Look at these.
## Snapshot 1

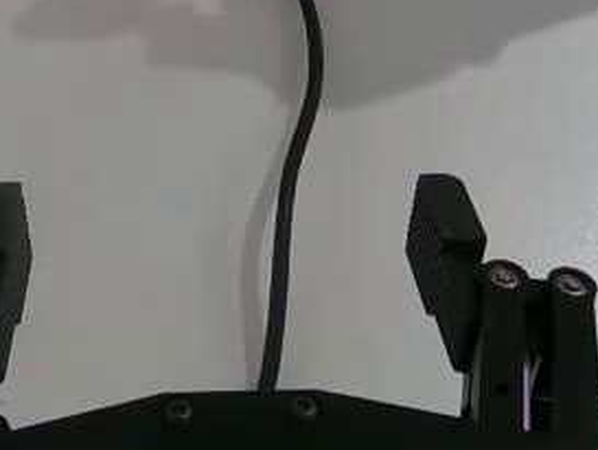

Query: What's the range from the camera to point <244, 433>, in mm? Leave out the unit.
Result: 119
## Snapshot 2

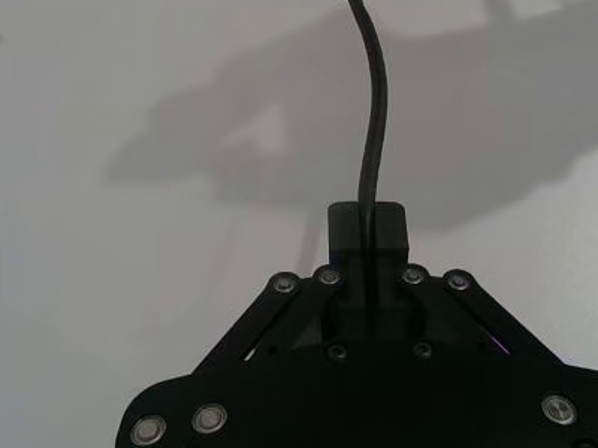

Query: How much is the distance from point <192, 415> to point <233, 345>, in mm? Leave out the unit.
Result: 32
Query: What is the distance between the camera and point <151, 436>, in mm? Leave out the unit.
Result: 107
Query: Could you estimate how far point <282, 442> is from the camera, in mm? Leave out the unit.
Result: 104
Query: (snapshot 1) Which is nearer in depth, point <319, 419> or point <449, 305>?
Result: point <319, 419>
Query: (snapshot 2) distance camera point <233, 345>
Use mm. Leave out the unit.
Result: 141
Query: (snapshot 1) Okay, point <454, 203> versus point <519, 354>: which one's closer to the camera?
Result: point <519, 354>
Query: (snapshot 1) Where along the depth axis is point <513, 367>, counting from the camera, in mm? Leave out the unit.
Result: 150
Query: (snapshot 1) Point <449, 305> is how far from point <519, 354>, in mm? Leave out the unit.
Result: 17
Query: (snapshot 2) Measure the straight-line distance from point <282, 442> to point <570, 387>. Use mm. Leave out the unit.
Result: 53
